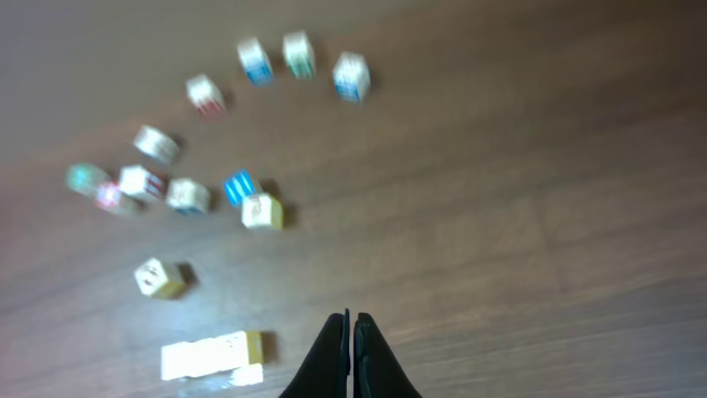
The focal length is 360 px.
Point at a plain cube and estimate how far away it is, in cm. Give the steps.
Location: (298, 51)
Endpoints: (283, 54), (314, 54)
Span in pixels = 314 - 283 = 31 px
Physical span ~ 3.9 cm
Distance = focal length * physical span / span in pixels = 360 * 3.9 / 31 = 45.3 cm
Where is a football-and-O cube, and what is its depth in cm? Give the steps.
Location: (188, 194)
Endpoints: (168, 193), (208, 200)
Span in pixels = sqrt((208 - 168)**2 + (200 - 193)**2) = 41 px
Physical span ~ 4.5 cm
Distance = focal length * physical span / span in pixels = 360 * 4.5 / 41 = 39.5 cm
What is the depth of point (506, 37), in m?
0.412
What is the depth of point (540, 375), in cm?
28.3
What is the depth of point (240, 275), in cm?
38.4
